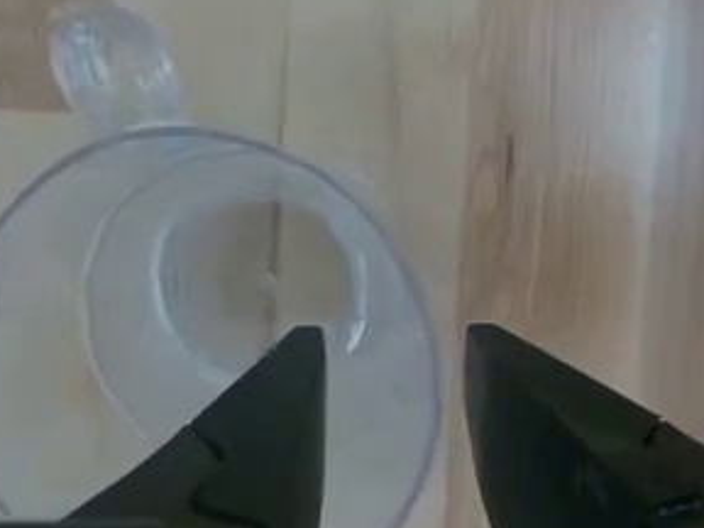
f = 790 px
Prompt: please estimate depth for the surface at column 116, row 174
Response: Estimated at 19.1 cm.

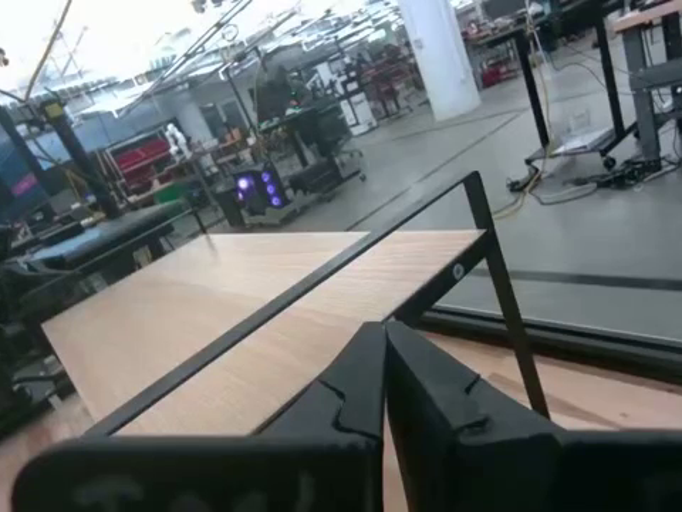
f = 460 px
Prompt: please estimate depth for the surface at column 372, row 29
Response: Estimated at 473.9 cm.

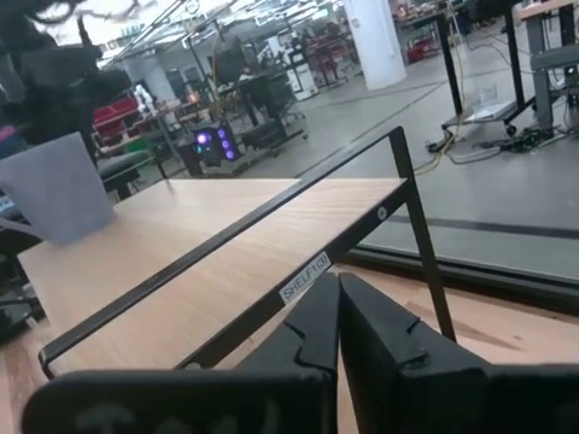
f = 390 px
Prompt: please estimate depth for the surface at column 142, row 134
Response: Estimated at 443.3 cm.

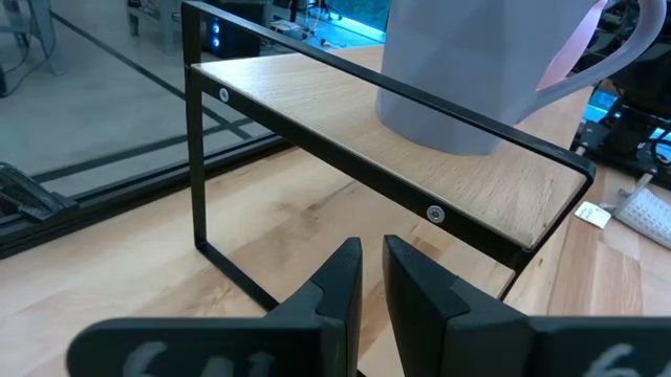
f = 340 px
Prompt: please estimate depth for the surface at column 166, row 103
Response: Estimated at 236.4 cm.

